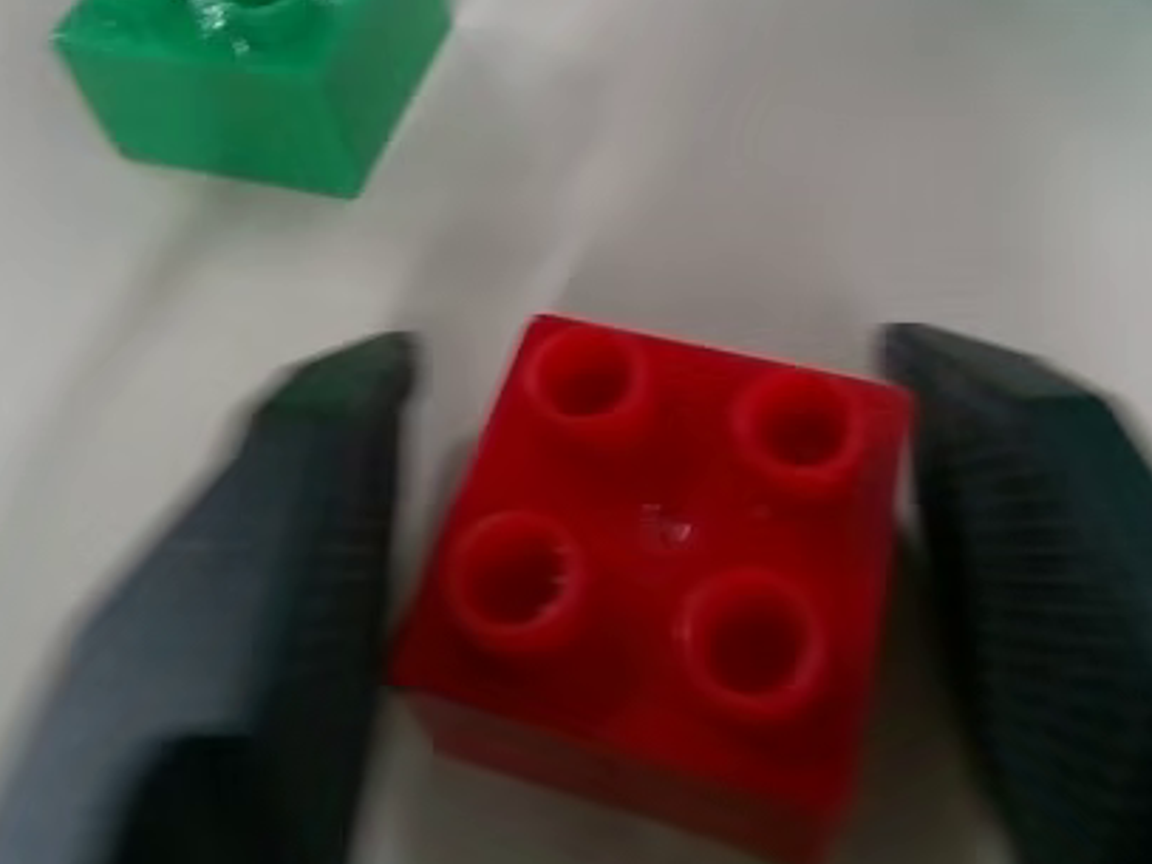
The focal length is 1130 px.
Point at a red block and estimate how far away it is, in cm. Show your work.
Location: (669, 576)
Endpoints: (605, 803), (706, 350)
Apparent size = sqrt((706 - 605)^2 + (803 - 350)^2) = 464 px
True size ≈ 3.5 cm
Depth = focal length * true size / apparent size = 1130 * 3.5 / 464 = 8.5 cm
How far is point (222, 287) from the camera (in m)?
0.123
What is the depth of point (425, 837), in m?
0.086
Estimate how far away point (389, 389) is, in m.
0.100
